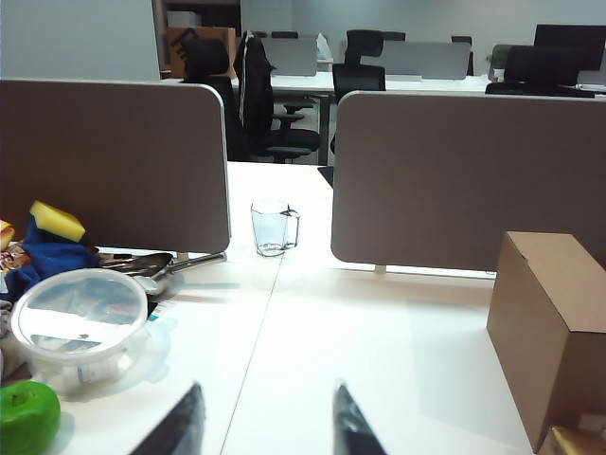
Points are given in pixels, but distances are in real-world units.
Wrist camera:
A straight line from pixel [337, 42] to pixel [417, 74] would be 1.32 meters long.
In this image, the depth of pixel [417, 74] is roughly 3.64 meters.
Pixel [80, 231] sits 0.77 meters from the camera.
Pixel [337, 42] has a depth from the camera of 4.59 meters.
The distance between the camera and pixel [83, 150] comes out to 0.75 meters.
